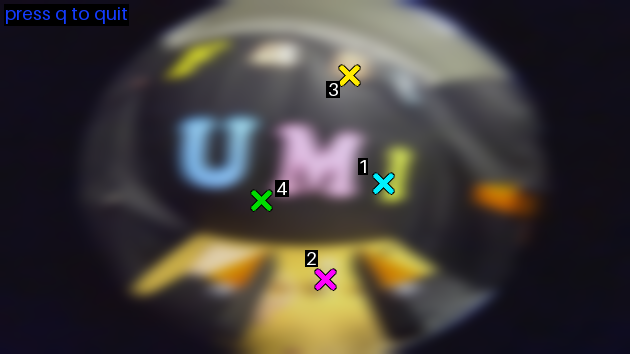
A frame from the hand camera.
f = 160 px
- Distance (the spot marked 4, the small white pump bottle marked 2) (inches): 16.0
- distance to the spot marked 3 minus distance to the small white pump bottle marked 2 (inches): 11.3
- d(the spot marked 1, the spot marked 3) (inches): 25.3
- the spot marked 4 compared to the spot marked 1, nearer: spot marked 4
